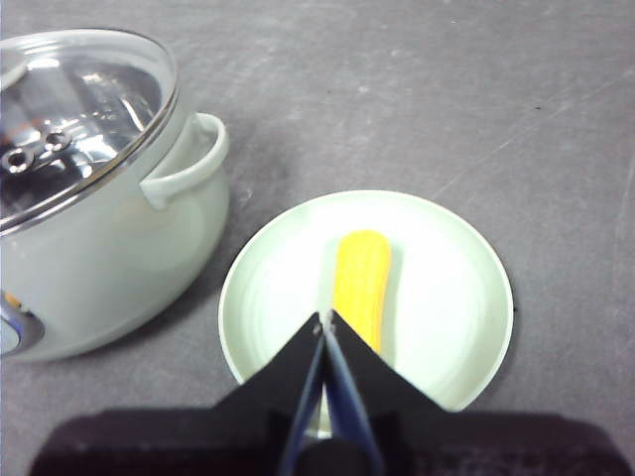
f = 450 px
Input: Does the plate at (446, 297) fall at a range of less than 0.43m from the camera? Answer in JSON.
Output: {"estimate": true}
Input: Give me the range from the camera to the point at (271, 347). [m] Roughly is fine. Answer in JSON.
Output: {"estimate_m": 0.31}
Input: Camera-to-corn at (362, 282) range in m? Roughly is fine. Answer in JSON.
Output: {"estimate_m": 0.30}
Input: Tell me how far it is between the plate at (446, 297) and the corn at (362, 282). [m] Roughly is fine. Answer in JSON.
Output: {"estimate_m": 0.07}
